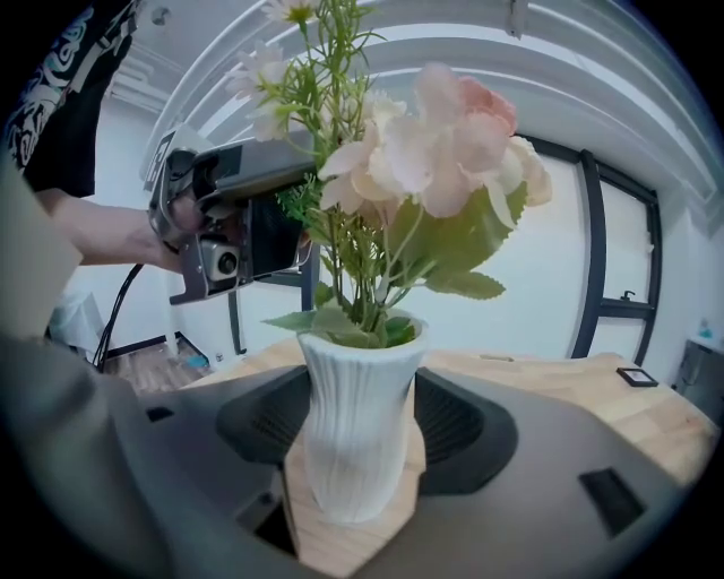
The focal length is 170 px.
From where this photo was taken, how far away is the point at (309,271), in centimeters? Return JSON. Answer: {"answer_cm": 100.7}
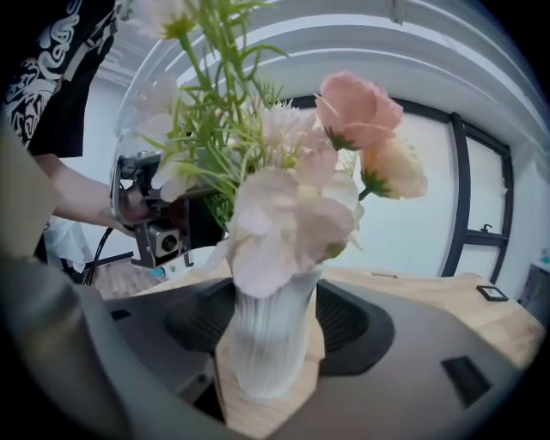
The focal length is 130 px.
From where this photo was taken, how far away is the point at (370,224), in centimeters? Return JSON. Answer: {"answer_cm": 75.4}
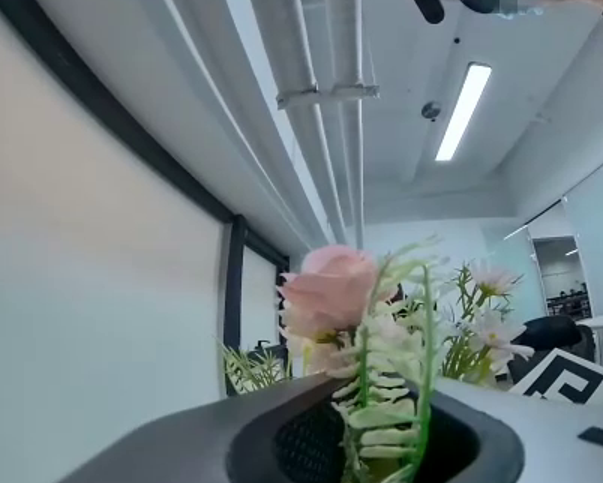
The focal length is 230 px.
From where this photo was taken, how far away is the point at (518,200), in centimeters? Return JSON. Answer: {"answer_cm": 270.6}
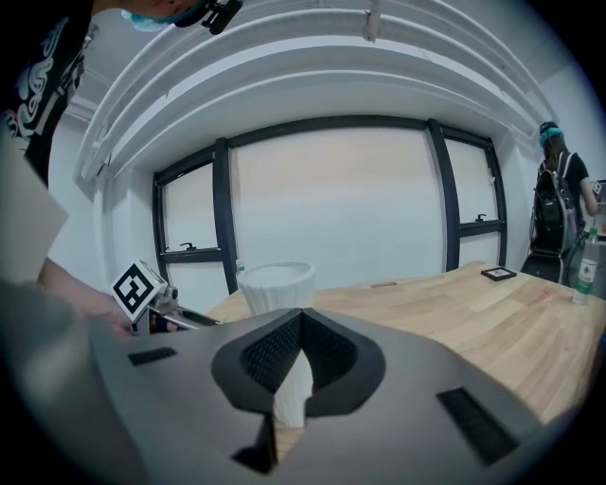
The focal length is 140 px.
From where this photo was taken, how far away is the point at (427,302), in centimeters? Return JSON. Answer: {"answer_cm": 36.8}
